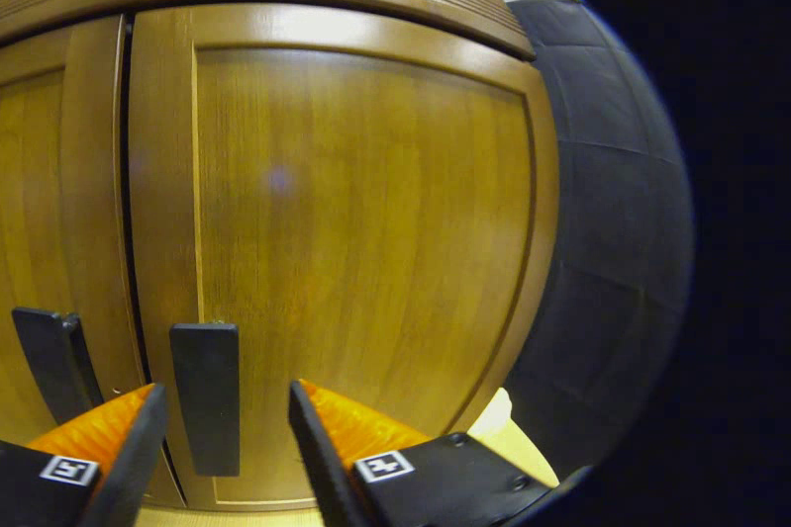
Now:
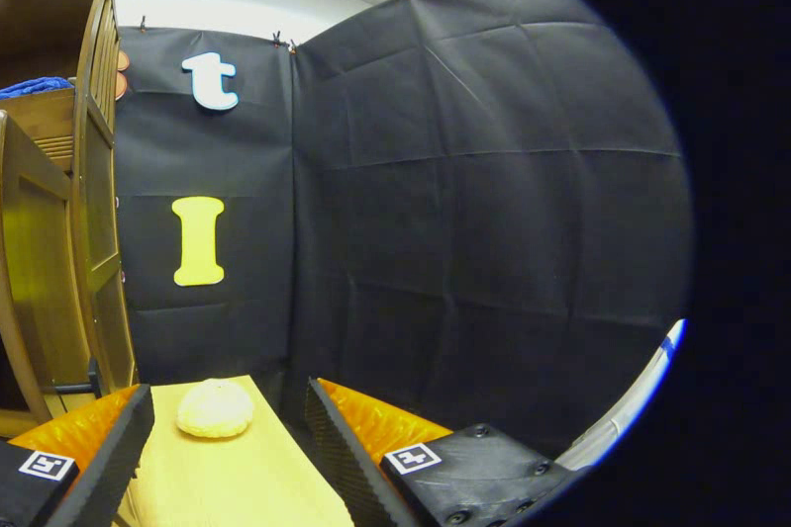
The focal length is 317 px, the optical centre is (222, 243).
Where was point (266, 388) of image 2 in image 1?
hidden
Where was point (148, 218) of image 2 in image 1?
hidden
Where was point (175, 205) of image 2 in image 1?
hidden
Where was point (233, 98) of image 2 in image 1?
hidden
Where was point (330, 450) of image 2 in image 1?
on the gripper
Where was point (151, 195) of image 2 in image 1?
hidden
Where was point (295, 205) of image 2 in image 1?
hidden
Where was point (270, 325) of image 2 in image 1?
hidden
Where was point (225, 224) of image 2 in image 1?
hidden
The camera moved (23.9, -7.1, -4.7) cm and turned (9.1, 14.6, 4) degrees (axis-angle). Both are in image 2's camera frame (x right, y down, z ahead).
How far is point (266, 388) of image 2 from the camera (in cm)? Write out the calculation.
Same point in image 1: hidden, so can't triangulate
Estimated depth ≈ 114.8 cm
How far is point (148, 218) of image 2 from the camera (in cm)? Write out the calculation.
Same point in image 1: hidden, so can't triangulate
Estimated depth ≈ 95.3 cm
